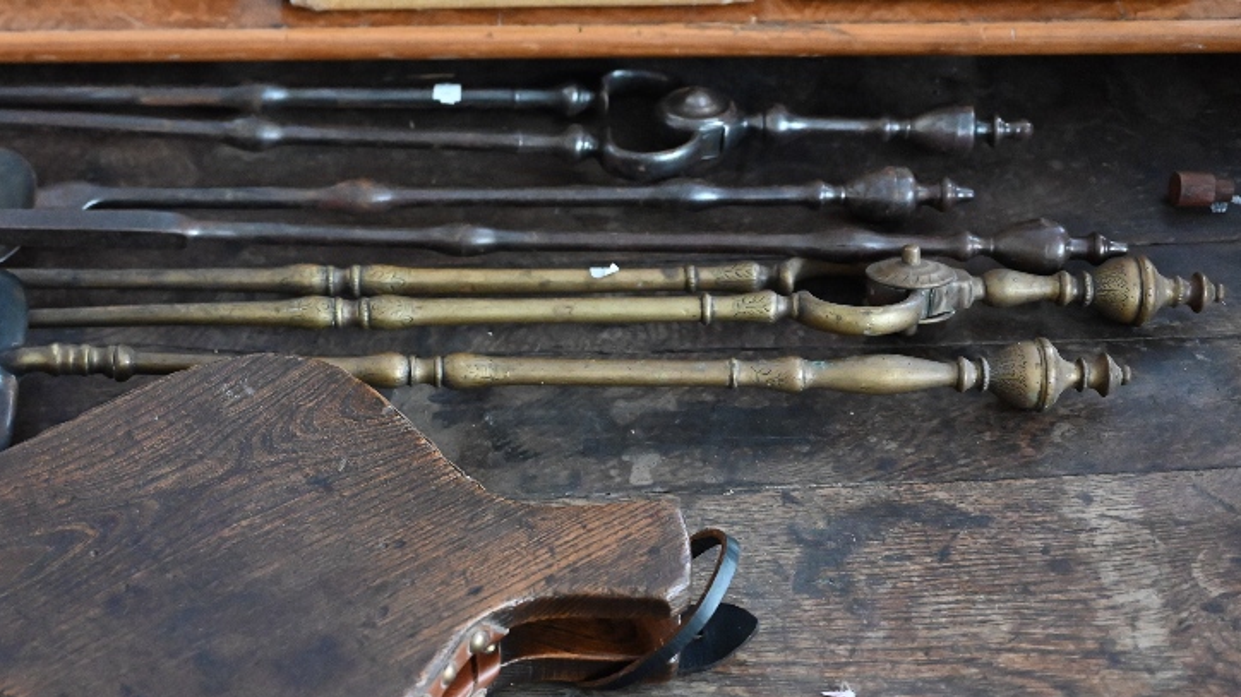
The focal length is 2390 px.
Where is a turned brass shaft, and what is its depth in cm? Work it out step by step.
Location: (773, 374)
Edge pixels: (2, 357), (1125, 382)
Size in pixels = sqrt((1125 - 2)^2 + (382 - 357)^2) = 1123 px
True size: about 57.0 cm
Depth = focal length * true size / size in pixels = 2390 * 57.0 / 1123 = 121.3 cm
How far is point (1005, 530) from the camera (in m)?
1.197
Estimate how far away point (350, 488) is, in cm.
112.2
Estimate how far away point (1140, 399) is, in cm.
125.0
